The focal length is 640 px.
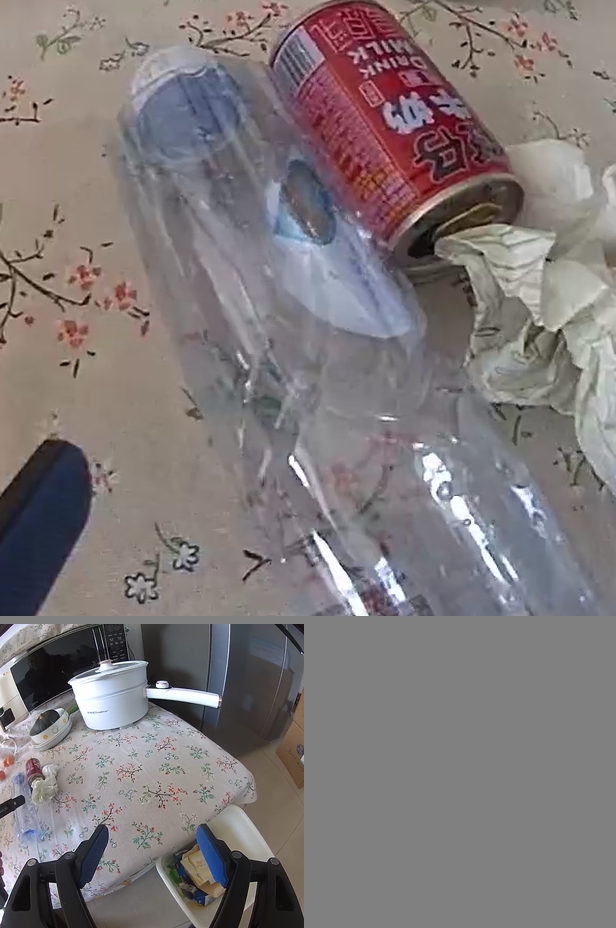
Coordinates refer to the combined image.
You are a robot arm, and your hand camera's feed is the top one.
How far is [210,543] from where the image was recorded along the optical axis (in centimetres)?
16.0

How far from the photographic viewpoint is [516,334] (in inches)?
6.36

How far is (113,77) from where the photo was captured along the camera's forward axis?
238mm

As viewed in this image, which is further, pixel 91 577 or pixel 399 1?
pixel 399 1

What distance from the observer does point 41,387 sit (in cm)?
17.7

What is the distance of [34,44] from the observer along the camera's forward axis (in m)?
0.25

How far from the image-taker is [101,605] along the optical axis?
0.491ft

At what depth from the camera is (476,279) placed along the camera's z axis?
0.531ft

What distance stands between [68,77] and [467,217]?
6.81 inches

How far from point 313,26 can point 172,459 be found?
5.47 inches

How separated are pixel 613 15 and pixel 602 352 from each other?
0.752ft

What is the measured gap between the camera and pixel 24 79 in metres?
0.24

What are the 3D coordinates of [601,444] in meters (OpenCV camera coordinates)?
(0.068, 0.033, 0.136)

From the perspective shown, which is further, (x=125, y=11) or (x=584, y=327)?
(x=125, y=11)

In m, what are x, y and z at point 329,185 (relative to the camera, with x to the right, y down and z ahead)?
(0.006, -0.033, 0.171)

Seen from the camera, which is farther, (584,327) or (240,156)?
(240,156)

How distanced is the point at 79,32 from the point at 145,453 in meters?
0.19

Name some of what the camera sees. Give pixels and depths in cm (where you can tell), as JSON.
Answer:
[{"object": "red milk-drink can", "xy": [390, 125], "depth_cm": 16.9}, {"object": "clear empty plastic bottle", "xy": [380, 445]}]
